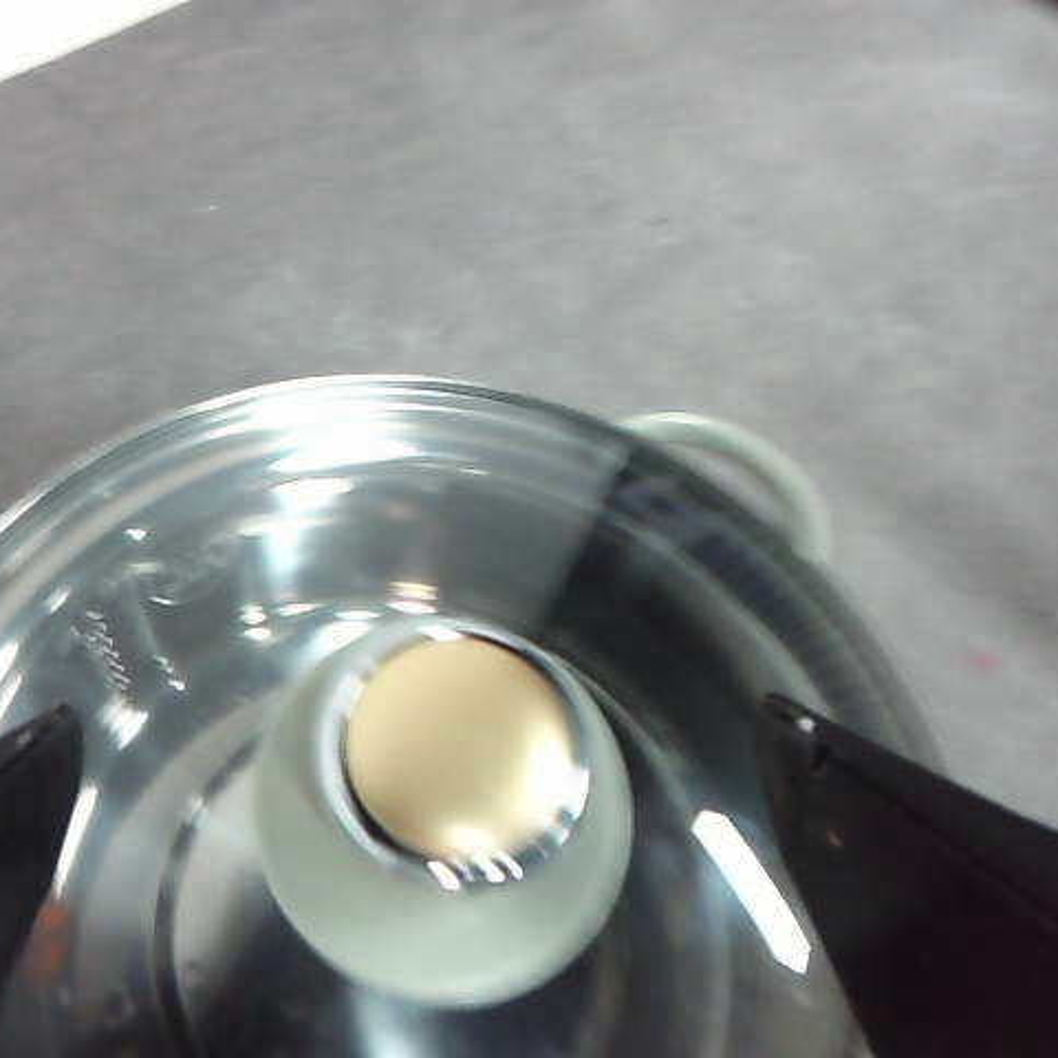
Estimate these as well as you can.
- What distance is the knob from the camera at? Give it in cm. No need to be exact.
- Around 16 centimetres
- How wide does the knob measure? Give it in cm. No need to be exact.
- Around 4 centimetres
